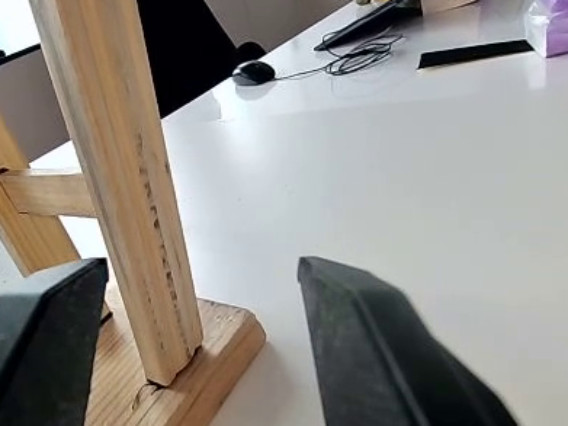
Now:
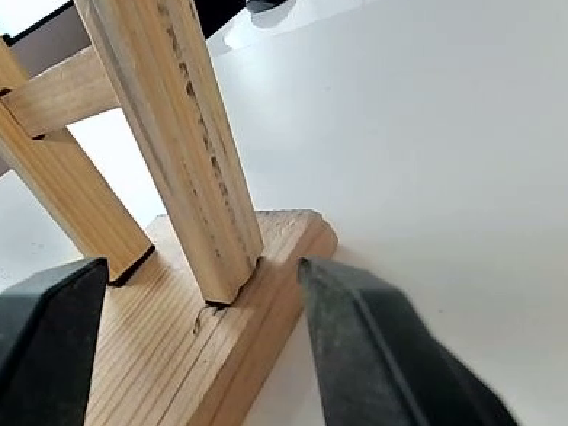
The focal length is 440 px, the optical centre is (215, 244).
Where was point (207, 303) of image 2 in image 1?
[148, 381]
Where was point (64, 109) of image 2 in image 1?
[53, 204]
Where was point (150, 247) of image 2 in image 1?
[107, 314]
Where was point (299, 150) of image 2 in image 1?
[253, 240]
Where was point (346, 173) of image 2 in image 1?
[285, 273]
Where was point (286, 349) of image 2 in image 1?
out of view
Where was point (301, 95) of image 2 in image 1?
[263, 184]
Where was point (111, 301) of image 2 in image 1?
hidden
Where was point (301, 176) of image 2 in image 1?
[249, 266]
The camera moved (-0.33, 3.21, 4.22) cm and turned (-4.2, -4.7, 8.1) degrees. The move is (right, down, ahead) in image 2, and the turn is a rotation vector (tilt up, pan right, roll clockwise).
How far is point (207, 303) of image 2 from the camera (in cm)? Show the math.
In image 1: (148, 381)
Lens distortion: small
Corrected for the turn = (148, 381) rotated by (4.2, 4.7, -8.1) degrees = (203, 351)
Shift in y = 351 − 303 = 48 px
Pixels from centre = 351 − 244 = 107 px
Depth = (focal length × move down − pixels from centre × move ahead) ÷ shift = (440 × 3.21 − 107 × 4.22) ÷ 48 = (1412.4 − 451.54) ÷ 48 = 960.86 ÷ 48 = 20.0 cm
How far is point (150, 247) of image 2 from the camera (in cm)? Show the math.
In image 1: (107, 314)
Lens distortion: small
Corrected for the turn = (107, 314) rotated by (4.2, 4.7, -8.1) degrees = (154, 292)
Shift in y = 292 − 247 = 45 px
Pixels from centre = 292 − 244 = 48 px
Depth = (focal length × move down − pixels from centre × move ahead) ÷ shift = (440 × 3.21 − 48 × 4.22) ÷ 45 = (1412.4 − 202.56) ÷ 45 = 1209.84 ÷ 45 = 26.9 cm
